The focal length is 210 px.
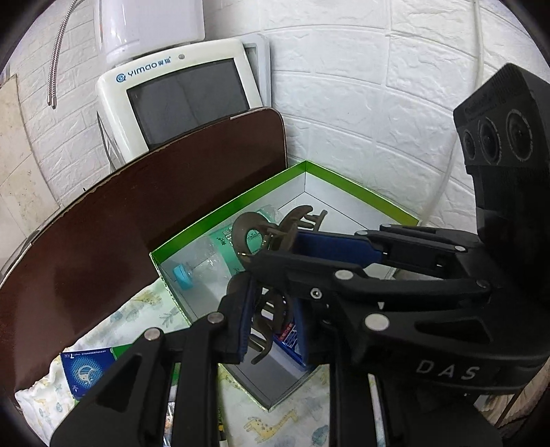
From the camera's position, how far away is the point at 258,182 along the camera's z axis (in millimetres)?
311

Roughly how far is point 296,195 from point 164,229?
22.7cm

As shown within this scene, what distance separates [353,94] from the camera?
0.212m

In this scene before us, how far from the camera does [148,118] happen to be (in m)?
0.188

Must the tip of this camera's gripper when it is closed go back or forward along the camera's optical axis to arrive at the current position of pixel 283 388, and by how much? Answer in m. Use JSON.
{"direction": "forward", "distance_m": 0.037}

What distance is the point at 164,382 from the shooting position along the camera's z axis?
47 millimetres

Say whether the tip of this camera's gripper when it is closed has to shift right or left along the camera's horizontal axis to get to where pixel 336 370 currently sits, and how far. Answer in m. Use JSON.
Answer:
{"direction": "right", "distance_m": 0.018}

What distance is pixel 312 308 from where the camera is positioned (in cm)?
7.8

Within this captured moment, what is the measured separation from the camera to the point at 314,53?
0.673 ft

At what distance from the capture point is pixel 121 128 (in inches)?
6.63

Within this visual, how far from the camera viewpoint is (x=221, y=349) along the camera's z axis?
0.063 m

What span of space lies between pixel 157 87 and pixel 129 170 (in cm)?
11.0

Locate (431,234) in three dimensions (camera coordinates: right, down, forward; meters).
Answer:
(0.088, 0.005, 0.095)

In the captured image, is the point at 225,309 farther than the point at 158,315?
No

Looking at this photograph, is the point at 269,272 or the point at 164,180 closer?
the point at 269,272

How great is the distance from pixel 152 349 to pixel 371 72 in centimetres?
29.4

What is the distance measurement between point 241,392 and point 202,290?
5.44 inches

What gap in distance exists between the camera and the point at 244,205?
11.27 inches

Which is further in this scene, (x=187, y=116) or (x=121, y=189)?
(x=187, y=116)

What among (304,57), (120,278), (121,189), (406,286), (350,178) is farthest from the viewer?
(350,178)

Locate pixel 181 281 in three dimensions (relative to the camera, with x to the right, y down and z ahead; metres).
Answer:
(-0.106, 0.064, 0.214)

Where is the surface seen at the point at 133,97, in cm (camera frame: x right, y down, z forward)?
(-16.1, -14.5, 16.4)

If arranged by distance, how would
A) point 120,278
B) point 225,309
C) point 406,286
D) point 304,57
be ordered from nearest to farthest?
point 406,286, point 225,309, point 120,278, point 304,57

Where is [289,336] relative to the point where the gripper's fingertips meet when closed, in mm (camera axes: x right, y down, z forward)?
(12, 60, 30)

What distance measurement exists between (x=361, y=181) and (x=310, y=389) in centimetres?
27.5

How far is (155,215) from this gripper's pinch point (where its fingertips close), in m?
0.162

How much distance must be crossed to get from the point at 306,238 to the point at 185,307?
167 millimetres
